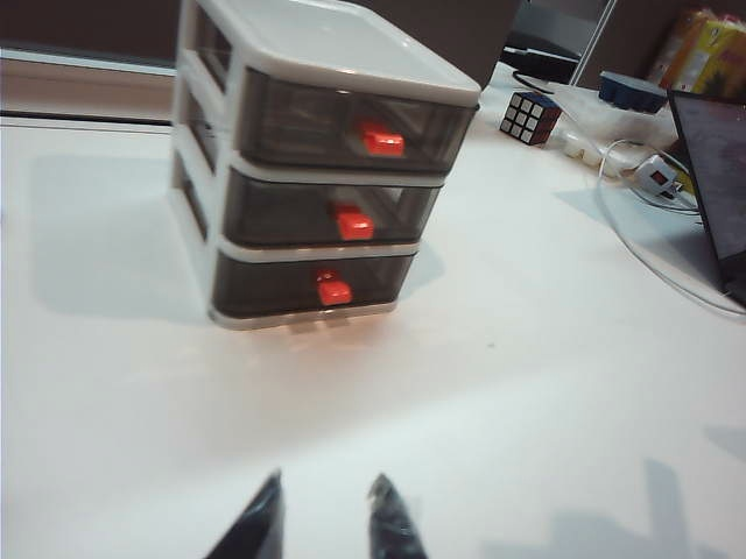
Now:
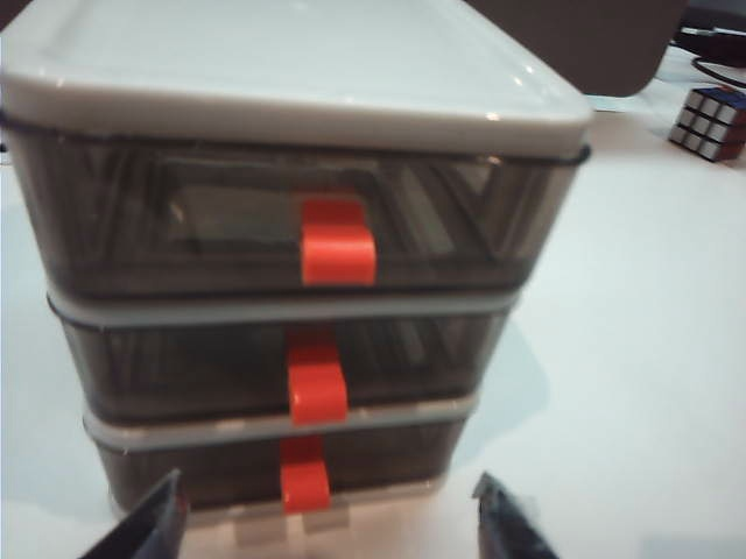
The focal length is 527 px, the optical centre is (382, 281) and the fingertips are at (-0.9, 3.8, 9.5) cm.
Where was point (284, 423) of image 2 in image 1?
[330, 250]
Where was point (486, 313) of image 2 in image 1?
[429, 189]
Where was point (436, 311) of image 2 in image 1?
[407, 185]
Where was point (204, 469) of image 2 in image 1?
[277, 285]
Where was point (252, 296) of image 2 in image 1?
[330, 168]
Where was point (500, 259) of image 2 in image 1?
[436, 161]
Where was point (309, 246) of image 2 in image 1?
[371, 136]
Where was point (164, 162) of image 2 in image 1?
[297, 93]
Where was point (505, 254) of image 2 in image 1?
[438, 159]
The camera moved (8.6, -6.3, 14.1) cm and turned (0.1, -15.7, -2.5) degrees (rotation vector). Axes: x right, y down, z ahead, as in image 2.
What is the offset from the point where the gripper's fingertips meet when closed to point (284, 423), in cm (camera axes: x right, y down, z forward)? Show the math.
Match in image 1: (330, 250)
Lens distortion: small
Corrected for the turn = (330, 250) rotated by (-0.1, 15.7, 2.5) degrees = (477, 252)
Shift in x = 477 - 284 = 193 px
Pixels from centre = 477 - 382 = 95 px
Depth = (focal length × move right - pixels from centre × move ahead) / shift = (527 × 8.6 - 95 × 14.1) / 193 = (4532.2 - 1339.5) / 193 = 3192.7 / 193 = 16.5 cm
Right of the camera = (x - centre x) × depth / focal length = (284 - 382) × 16.5 / 527 = -3.1 cm
Down from the camera = (y - centre y) × depth / focal length = (423 - 281) × 16.5 / 527 = 4.4 cm
Offset = (right, down, depth) - fingertips = (-3.1, 4.4, 16.5) - (-0.9, 3.8, 9.5) = (-2.2, 0.6, 7.0) cm
Is that point where the fingertips would close? no
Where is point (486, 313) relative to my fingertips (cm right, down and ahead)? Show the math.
Match in image 1: (429, 189)
Lens distortion: small
Corrected for the turn = (429, 189) rotated by (-0.1, 15.7, 2.5) degrees = (586, 189)
Shift in y = 189 - 313 = -124 px
Pixels from centre = 189 - 281 = -92 px
Depth = (focal length × move down - pixels from centre × move ahead) / shift = (527 × (-6.3) - (-92) × 14.1) / (-124) = (-3320.1 - (-1297.2)) / (-124) = -2022.9 / (-124) = 16.3 cm
Right of the camera = (x - centre x) × depth / focal length = (486 - 382) × 16.3 / 527 = 3.2 cm
Down from the camera = (y - centre y) × depth / focal length = (313 - 281) × 16.3 / 527 = 1.0 cm
Offset = (right, down, depth) - fingertips = (3.2, 1.0, 16.3) - (-0.9, 3.8, 9.5) = (4.1, -2.8, 6.8) cm
Is that point where the fingertips would close? no
